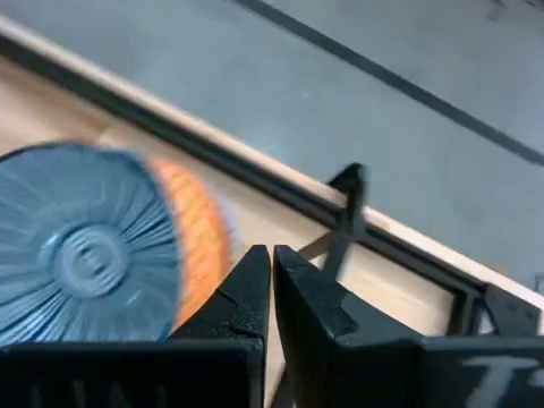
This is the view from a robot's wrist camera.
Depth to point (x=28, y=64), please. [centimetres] 35.6
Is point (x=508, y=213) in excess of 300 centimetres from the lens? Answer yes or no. No
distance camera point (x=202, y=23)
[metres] 1.449
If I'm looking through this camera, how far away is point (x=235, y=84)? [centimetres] 138.4
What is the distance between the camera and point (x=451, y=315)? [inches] 14.9
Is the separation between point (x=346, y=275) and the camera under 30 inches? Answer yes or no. Yes
